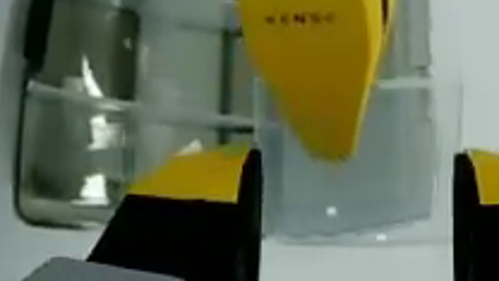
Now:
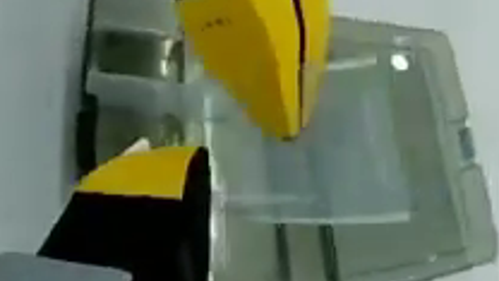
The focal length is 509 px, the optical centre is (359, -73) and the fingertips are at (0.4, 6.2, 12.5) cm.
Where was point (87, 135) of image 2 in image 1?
[41, 20]
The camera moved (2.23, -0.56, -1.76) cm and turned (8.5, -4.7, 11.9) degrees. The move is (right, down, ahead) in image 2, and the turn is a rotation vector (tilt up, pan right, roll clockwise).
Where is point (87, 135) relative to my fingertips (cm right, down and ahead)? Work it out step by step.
Match in image 1: (41, 20)
Lens distortion: too large to triangulate
Estimated depth ≈ 19.2 cm
Right of the camera ≈ -12.2 cm
Down from the camera ≈ 9.4 cm
Offset = (right, down, depth) - fingertips = (-12.2, 9.4, 19.2) - (0.4, 6.2, 12.5) = (-12.6, 3.2, 6.7) cm
If I closed now, would that point be between the fingertips? no
